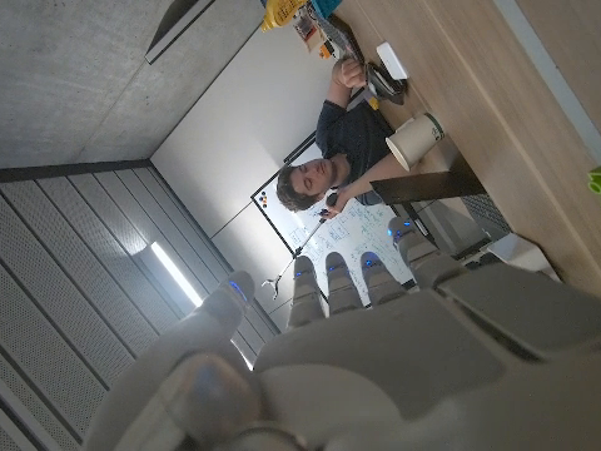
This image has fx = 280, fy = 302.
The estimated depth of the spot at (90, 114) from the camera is 4.9 feet.
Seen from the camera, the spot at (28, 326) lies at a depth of 3.5 feet.
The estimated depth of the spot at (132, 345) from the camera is 4.6 feet.
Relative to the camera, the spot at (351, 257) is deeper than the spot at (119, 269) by 1.9 feet.
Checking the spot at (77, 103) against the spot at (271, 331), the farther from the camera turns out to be the spot at (271, 331).
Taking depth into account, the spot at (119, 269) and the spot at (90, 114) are 2.8 feet apart.
